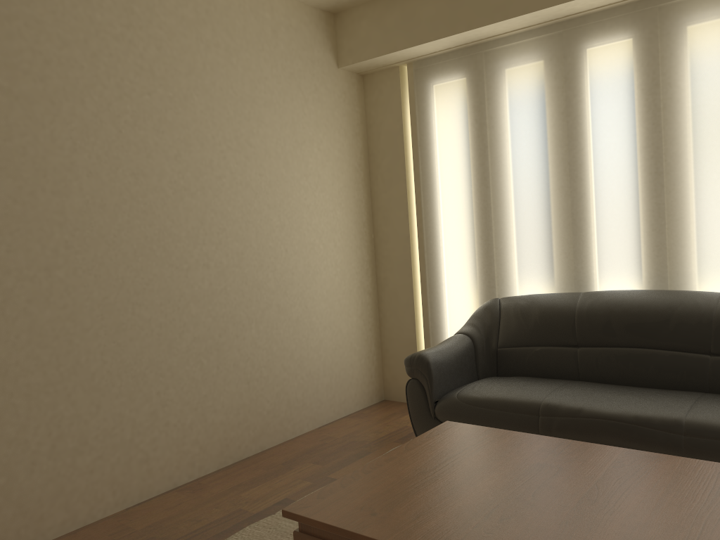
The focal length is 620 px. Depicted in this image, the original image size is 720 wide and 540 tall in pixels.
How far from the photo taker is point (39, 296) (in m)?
2.94

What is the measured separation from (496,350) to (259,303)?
1534 mm

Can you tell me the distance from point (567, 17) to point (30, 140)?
10.2 ft

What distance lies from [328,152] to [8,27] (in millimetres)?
2219

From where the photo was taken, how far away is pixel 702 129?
3469 mm

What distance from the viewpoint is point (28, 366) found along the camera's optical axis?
290 centimetres

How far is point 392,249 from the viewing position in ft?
16.0

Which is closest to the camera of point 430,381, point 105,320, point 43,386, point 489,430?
point 489,430

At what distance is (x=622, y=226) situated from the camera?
378 cm

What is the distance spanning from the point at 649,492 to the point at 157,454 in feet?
8.25

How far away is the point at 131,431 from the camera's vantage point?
3306mm

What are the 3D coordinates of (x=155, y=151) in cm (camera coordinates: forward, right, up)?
(344, -113, 65)

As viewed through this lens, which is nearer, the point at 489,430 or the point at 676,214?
the point at 489,430

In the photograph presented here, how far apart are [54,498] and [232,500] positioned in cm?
85

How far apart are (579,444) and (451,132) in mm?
2622

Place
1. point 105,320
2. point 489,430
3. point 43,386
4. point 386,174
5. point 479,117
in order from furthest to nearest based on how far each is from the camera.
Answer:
point 386,174 → point 479,117 → point 105,320 → point 43,386 → point 489,430

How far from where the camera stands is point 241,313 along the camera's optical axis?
3907mm

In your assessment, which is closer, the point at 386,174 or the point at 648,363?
the point at 648,363

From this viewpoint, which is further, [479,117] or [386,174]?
[386,174]

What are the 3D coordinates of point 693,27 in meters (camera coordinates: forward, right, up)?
(3.45, 1.85, 1.35)

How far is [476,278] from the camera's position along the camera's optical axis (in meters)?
4.43

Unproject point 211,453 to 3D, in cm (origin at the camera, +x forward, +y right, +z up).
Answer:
(371, -88, -109)

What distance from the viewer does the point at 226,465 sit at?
379cm
